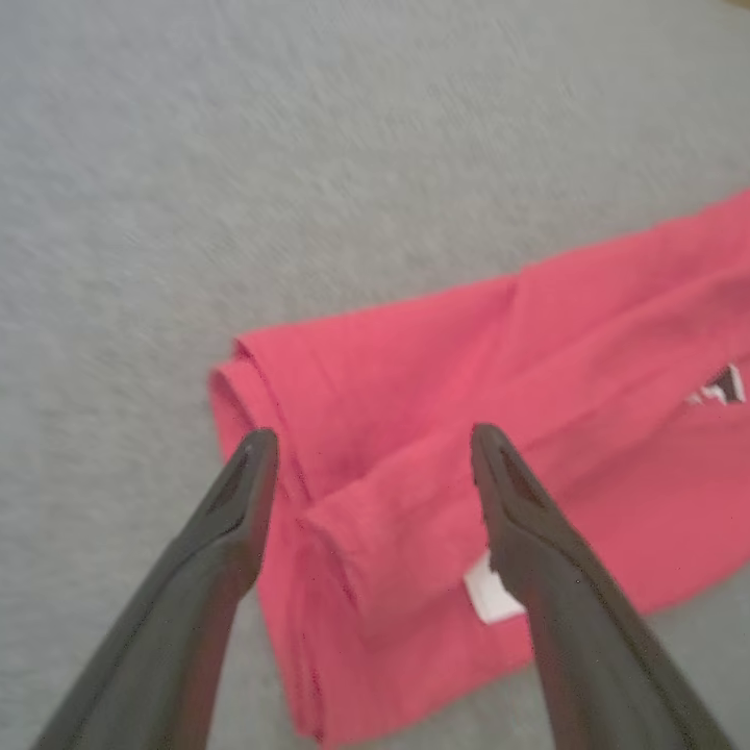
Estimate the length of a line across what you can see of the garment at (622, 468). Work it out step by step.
True span ≈ 13.4 cm
Endpoints: (555, 256), (666, 606)
Span in pixels = √((666 − 555)² + (606 − 256)²) = 367 px
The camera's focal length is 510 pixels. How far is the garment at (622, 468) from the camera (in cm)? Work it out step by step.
Depth = focal length × true span ÷ span in pixels = 510 × 13.4 ÷ 367 = 18.6 cm
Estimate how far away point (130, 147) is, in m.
0.165
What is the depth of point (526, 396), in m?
0.163
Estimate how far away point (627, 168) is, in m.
0.245
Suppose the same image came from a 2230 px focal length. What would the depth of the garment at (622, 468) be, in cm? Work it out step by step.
Depth = focal length × true span ÷ span in pixels = 2230 × 13.4 ÷ 367 = 81.4 cm
